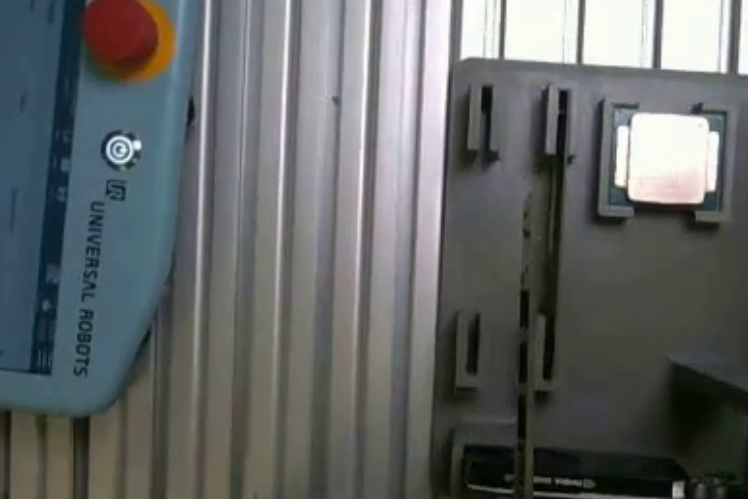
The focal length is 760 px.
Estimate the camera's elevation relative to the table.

383 mm

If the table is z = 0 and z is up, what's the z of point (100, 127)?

41 mm

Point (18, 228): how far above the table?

34 mm

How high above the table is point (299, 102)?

0 mm

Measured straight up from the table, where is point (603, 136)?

19 mm

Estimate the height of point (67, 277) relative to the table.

38 mm

